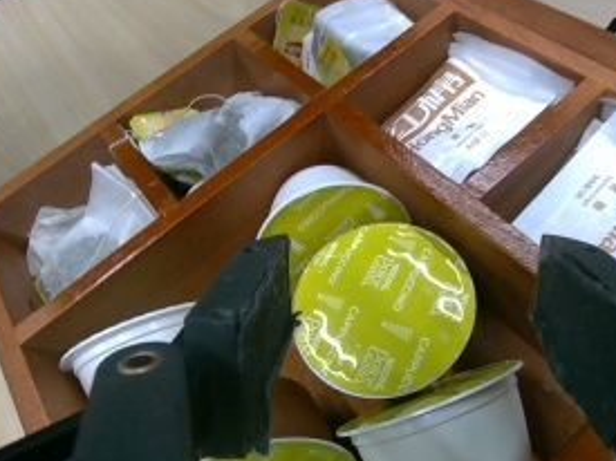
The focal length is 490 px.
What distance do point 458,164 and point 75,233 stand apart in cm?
14.2

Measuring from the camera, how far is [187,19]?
1.027ft

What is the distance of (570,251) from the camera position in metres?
0.077

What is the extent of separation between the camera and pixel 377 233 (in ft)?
0.483

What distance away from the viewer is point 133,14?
0.334 m

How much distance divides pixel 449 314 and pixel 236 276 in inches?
2.66

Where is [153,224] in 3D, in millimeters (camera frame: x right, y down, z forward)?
(-48, -2, 162)

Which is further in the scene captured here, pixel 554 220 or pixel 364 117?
pixel 364 117

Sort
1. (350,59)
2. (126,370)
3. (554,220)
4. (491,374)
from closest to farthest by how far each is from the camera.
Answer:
(126,370)
(491,374)
(554,220)
(350,59)

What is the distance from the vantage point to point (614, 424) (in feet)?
0.206

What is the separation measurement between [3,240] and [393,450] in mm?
164

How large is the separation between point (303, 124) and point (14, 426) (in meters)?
0.161

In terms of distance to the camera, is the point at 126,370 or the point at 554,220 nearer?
the point at 126,370

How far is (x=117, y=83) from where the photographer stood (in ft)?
0.978

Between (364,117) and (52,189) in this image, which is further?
(52,189)

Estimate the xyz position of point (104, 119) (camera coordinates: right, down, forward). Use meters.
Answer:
(-0.076, -0.042, 0.197)

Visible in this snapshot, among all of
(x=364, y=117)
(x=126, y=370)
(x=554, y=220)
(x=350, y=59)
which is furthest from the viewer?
(x=350, y=59)

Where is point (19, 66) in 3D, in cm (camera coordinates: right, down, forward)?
(-18.4, -10.6, 33.9)

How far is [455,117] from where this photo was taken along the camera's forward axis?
0.167 meters

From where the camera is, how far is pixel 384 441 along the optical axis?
0.361ft

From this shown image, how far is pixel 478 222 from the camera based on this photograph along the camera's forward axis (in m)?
0.126

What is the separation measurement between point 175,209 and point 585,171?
4.98 inches
